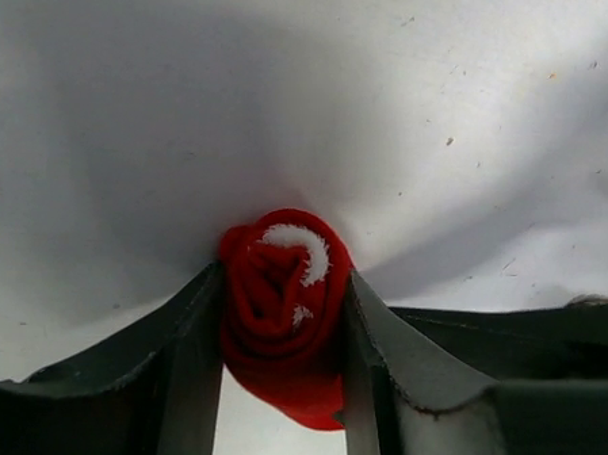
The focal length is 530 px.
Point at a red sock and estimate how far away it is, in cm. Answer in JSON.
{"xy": [287, 262], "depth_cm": 13.4}
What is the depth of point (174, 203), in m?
0.127
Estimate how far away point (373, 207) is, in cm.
17.1
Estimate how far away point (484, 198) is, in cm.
20.6
